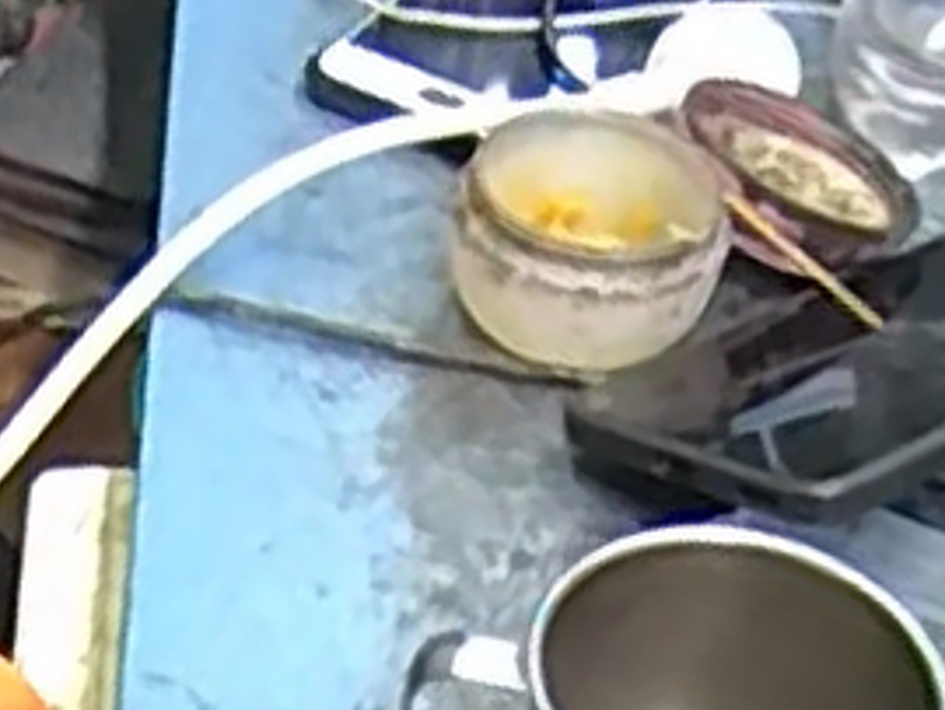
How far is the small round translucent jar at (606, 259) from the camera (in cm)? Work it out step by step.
Endpoints: (449, 243), (731, 243)
Physical size ≈ 6.7 cm
Apparent size = 731 - 449 = 282 px
Focal length ≈ 2150 px
Distance from the camera = focal length * physical size / apparent size = 2150 * 6.7 / 282 = 51.1 cm
